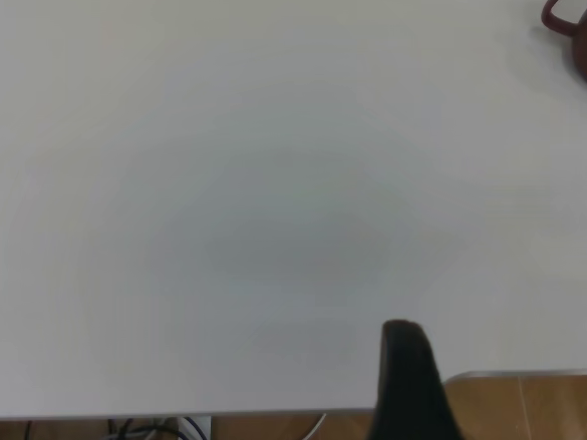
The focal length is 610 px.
[request] Am I right that the spot at pixel (x=268, y=372) is closer to the camera than the spot at pixel (x=568, y=19), or not?
[reply] Yes.
[request] camera to the spot at pixel (x=441, y=138) distance pls
[cm]
[reply] 55.0 cm.
[request] The spot at pixel (x=185, y=196) and the spot at pixel (x=535, y=399): which of them is farther from the lens?
[reply] That's the spot at pixel (x=535, y=399).
[request] how far apart the spot at pixel (x=441, y=138) and the spot at pixel (x=535, y=399)
[cm]
[reply] Around 106.0 cm, point to point.
[request] What distance separates the spot at pixel (x=540, y=152) from the camera in cm?
[reply] 54.3 cm from the camera.
[request] What's the z-distance of the spot at pixel (x=179, y=294) from the camera in cm?
[reply] Estimated at 48.9 cm.
